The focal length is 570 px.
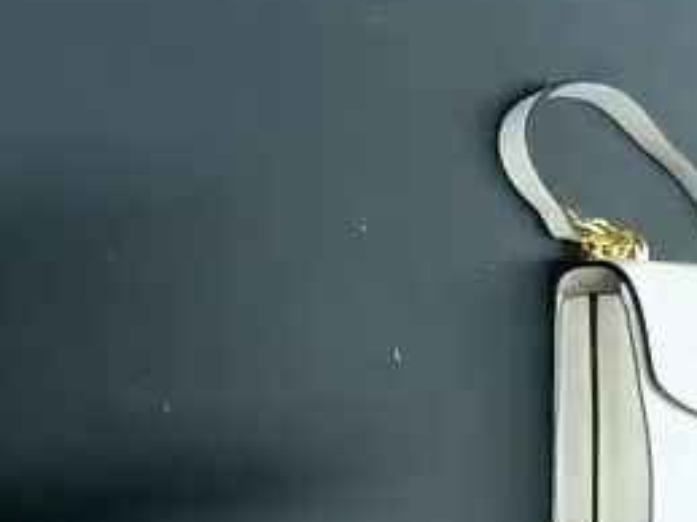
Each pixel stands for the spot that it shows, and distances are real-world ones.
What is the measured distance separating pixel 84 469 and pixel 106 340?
1.66 inches

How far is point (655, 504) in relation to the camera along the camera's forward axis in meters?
0.18

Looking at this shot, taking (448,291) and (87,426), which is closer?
(87,426)

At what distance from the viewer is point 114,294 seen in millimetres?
174

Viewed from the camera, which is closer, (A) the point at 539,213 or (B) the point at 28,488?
(B) the point at 28,488

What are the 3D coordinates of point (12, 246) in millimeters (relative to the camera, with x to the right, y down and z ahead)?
(-109, -10, 163)

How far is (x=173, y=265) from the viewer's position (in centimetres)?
18.3

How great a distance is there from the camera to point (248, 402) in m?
0.19

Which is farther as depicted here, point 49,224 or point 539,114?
point 539,114

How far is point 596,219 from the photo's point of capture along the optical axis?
260 millimetres

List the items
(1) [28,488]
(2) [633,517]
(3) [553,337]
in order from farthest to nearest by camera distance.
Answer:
(3) [553,337], (2) [633,517], (1) [28,488]

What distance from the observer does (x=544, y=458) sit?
23.1 centimetres

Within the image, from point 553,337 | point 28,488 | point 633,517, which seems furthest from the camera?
point 553,337

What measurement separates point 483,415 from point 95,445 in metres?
0.15

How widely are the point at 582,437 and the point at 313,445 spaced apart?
111 mm

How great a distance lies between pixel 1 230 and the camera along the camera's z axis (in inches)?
6.37

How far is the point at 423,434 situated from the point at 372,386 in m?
0.03

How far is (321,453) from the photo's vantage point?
0.19m

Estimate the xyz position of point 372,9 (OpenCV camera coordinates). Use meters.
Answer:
(0.008, -0.108, 0.226)

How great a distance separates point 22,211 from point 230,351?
86 mm

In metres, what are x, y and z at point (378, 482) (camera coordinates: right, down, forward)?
(0.010, 0.082, 0.199)

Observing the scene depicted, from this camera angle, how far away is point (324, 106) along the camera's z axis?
0.21m

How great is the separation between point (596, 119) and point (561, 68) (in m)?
0.03
